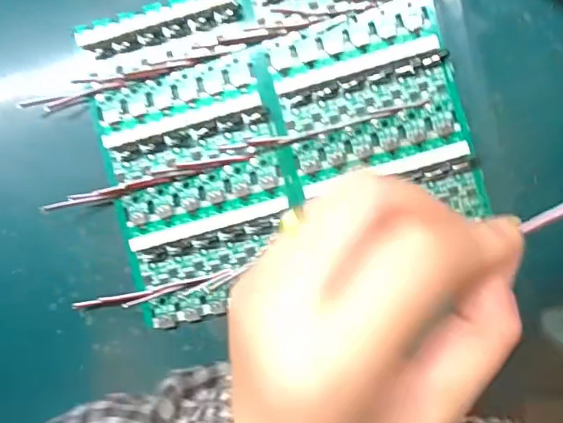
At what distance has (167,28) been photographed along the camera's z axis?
29.3 cm

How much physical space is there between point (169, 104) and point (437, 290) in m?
0.22

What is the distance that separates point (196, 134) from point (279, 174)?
5.5cm

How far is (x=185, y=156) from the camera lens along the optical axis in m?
0.29

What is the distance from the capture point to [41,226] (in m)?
0.30

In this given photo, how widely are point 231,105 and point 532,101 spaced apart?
6.85 inches

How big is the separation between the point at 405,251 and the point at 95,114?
0.768 ft

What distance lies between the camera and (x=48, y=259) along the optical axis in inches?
11.65

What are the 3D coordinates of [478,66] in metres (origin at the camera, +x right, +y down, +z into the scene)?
(0.116, -0.086, 0.295)

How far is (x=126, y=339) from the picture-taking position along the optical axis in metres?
0.30

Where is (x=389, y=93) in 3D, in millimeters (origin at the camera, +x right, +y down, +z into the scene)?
(63, -69, 290)

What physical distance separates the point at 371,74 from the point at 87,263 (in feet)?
0.67

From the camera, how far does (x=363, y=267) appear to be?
0.13 meters

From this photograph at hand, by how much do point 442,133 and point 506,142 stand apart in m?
0.04

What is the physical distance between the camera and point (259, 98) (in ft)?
0.95

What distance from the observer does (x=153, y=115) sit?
294 mm

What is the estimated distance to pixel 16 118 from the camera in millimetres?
297

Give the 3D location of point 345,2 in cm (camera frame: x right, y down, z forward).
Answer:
(3.7, -12.2, 29.2)
